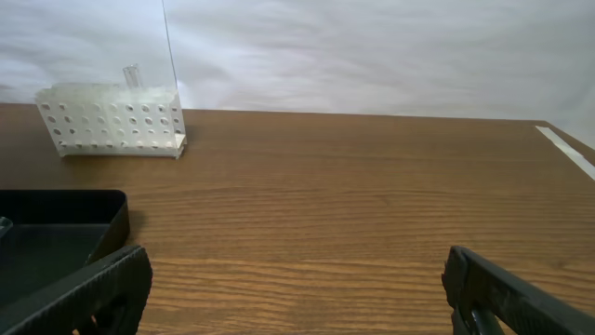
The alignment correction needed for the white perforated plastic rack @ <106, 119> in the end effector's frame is 28 centimeters left and 7 centimeters down.
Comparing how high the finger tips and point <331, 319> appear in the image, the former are higher.
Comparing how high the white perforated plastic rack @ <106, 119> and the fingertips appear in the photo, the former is higher.
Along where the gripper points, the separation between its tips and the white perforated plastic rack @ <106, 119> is 34 centimeters.
